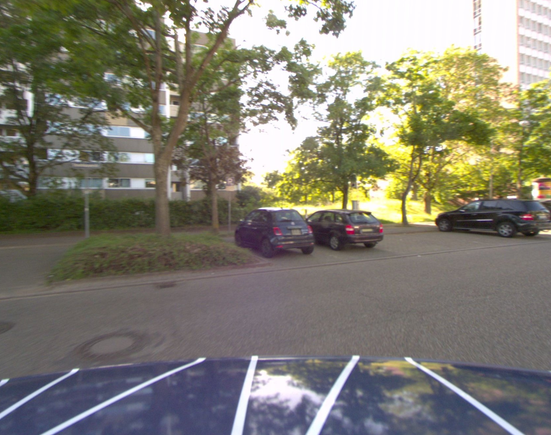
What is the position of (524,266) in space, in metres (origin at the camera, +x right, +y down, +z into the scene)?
(6.61, 1.30, 8.55)

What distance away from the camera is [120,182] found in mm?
32200

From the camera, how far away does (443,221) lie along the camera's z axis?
16.7 meters

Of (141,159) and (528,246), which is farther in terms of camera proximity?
(141,159)

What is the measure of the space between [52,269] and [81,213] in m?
8.00

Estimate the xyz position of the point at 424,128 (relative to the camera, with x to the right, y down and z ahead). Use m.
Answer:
(7.87, -4.79, 16.35)

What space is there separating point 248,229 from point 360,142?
47.5 ft

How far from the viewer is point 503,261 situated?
9329 millimetres

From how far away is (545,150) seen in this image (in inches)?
887

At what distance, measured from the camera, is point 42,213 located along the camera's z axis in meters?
13.8

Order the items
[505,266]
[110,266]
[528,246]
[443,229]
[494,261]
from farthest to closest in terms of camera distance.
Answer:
[443,229] > [528,246] > [494,261] > [505,266] > [110,266]

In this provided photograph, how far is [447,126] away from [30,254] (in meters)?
19.6

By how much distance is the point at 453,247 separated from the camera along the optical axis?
1222 cm

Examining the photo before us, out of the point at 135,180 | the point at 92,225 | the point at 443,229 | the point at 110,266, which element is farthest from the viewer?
the point at 135,180

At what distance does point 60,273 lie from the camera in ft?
20.8

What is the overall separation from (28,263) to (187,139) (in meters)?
7.26

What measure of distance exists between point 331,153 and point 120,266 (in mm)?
15016

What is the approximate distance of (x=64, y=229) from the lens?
14223 mm

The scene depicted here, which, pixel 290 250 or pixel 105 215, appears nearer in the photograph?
pixel 290 250

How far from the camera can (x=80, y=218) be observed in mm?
15841

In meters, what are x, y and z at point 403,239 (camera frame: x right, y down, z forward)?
(5.82, 0.99, 14.27)

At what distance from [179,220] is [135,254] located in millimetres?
10390

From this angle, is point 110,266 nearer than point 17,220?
Yes
